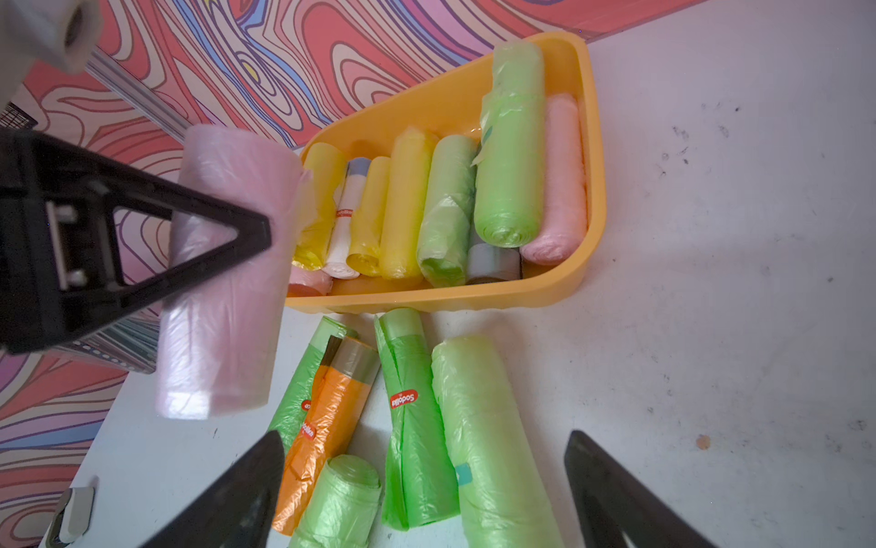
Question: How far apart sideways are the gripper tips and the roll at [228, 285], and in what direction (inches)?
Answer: Left 3.7in

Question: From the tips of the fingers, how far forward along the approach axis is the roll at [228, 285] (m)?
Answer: 0.065m

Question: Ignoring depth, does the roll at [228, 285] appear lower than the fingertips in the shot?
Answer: No

